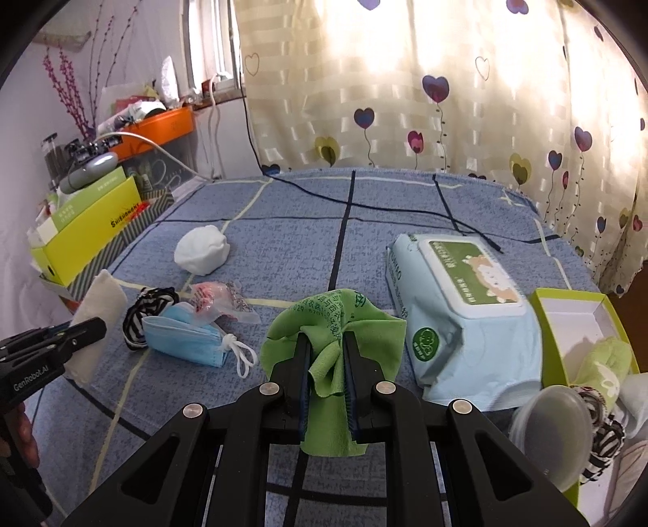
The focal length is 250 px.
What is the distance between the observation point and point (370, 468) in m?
0.121

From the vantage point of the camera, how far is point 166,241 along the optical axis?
0.324 metres

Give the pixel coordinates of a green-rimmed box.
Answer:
(567, 300)

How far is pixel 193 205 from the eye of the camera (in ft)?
1.387

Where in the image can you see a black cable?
(378, 208)

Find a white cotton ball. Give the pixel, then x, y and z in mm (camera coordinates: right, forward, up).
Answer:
(203, 249), at (-128, 244, 27)

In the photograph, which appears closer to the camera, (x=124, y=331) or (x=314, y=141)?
(x=124, y=331)

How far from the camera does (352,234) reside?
310mm

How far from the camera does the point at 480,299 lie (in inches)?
5.20

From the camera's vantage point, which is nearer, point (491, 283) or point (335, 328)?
point (335, 328)

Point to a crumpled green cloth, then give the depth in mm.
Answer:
(336, 324), 111 mm

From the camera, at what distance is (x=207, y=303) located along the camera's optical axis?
0.181 meters

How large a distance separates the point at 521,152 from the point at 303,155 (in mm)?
515

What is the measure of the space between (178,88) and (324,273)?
674 millimetres

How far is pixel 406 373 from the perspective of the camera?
16.8 cm

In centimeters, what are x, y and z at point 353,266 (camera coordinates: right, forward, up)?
(3.3, 26.5, 1.0)

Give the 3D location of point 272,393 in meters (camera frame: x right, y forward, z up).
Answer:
(-0.016, 0.074, -0.038)

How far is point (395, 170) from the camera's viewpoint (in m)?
0.461

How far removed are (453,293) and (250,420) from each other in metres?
0.133

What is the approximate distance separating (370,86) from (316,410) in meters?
0.517

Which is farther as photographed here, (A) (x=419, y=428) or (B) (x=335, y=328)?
(B) (x=335, y=328)

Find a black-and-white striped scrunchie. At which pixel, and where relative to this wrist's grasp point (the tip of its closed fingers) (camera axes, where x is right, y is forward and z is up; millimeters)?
(140, 316), offset (-180, 64, -4)
